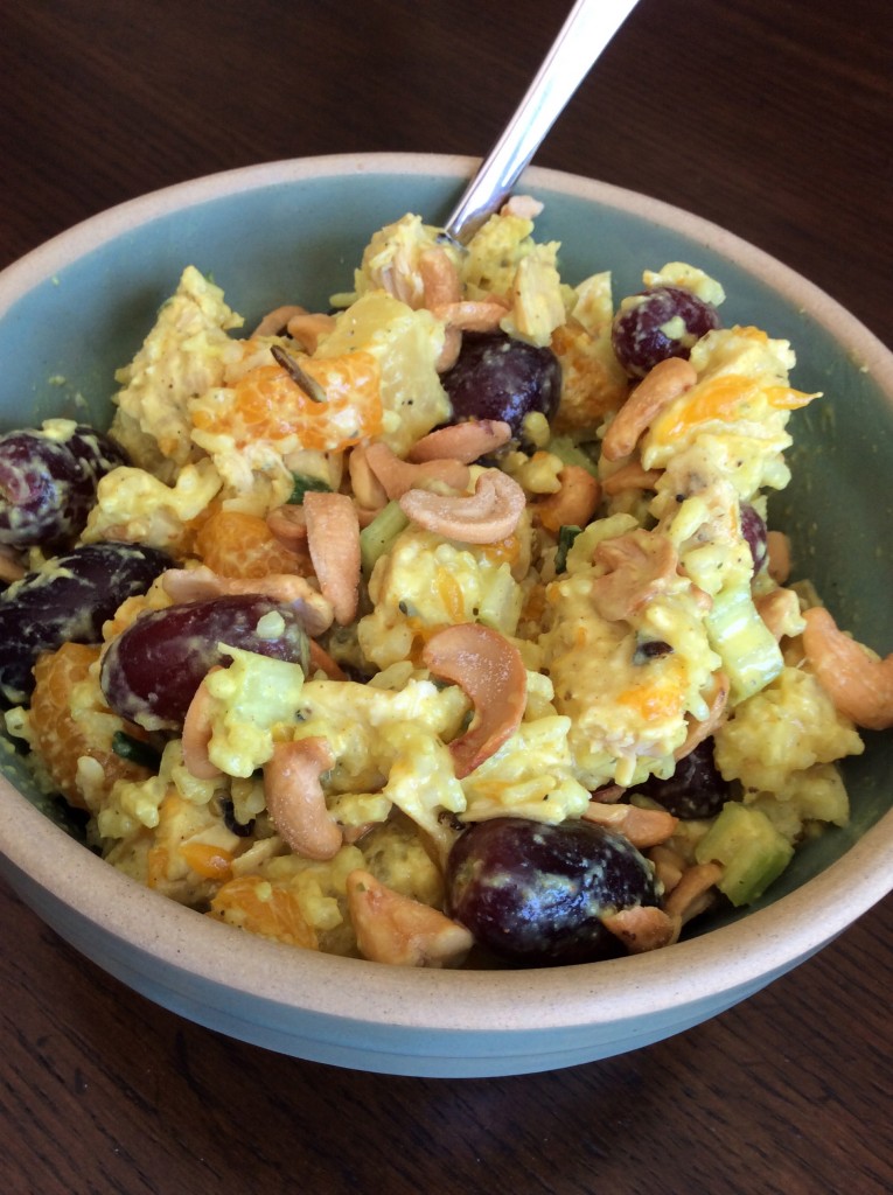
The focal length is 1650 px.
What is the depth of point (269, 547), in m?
0.237
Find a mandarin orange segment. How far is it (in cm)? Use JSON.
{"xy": [297, 409], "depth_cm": 23.9}
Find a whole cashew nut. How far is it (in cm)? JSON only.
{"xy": [482, 686], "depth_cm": 21.7}
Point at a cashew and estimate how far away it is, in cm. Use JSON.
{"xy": [260, 586], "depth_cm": 22.3}
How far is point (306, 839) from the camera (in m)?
0.210
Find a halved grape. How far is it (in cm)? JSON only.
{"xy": [544, 889], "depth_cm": 20.1}
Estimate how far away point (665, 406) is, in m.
0.241
